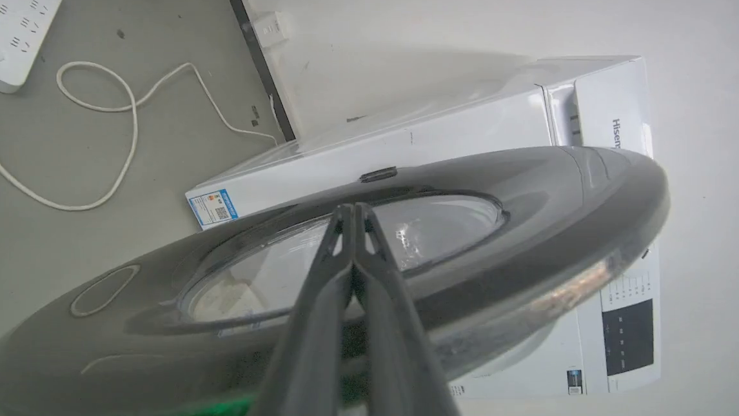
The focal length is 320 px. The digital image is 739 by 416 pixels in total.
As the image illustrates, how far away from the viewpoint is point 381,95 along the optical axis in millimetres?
1039

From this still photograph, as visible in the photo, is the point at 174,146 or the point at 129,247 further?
the point at 174,146

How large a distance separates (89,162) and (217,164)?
0.972 feet

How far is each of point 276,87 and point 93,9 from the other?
0.581m

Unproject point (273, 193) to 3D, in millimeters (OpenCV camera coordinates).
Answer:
(-192, -28, 626)

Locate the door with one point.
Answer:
(559, 183)

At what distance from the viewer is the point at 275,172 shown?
0.611 metres

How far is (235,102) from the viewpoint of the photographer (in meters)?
0.913

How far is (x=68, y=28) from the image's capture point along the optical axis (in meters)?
0.526

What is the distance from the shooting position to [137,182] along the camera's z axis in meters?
0.605

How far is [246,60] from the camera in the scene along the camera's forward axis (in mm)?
996

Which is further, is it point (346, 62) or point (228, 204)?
point (346, 62)

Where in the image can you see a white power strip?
[4,28]

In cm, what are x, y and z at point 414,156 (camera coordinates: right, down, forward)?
(8.0, -9.0, 55.0)

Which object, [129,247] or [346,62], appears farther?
[346,62]

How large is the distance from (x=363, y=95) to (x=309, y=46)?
25.2cm

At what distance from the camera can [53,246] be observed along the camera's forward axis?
46.7cm

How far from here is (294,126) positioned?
45.37 inches

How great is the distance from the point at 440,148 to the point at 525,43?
2.028ft
